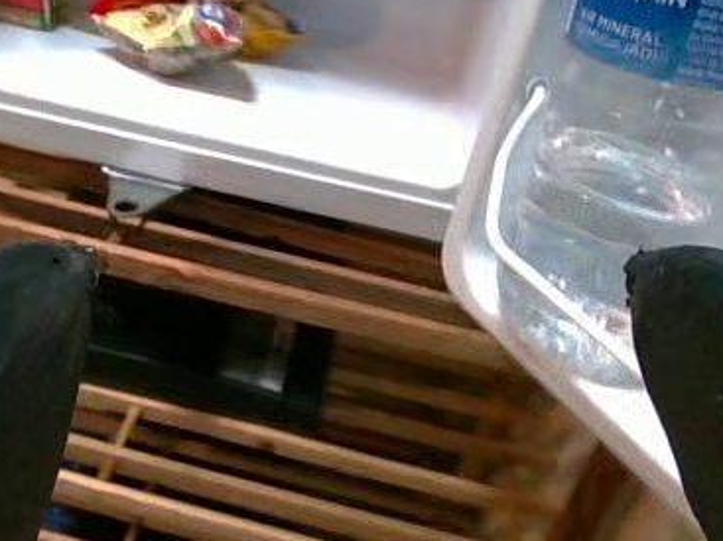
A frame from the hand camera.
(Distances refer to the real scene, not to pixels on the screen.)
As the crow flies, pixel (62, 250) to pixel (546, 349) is 21 centimeters.
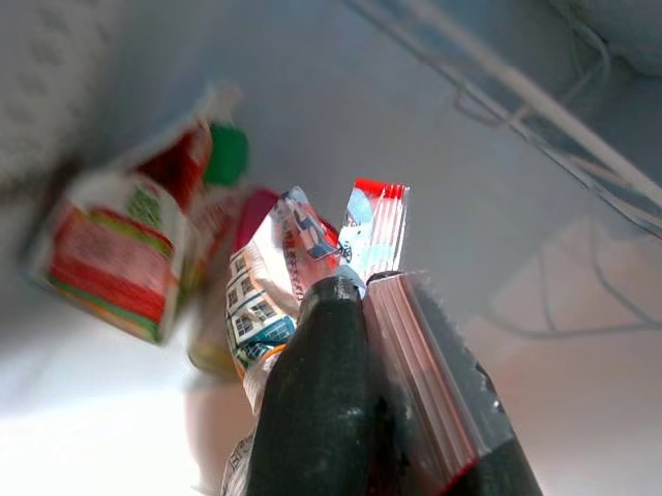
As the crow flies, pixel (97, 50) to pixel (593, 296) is 34 centimeters.
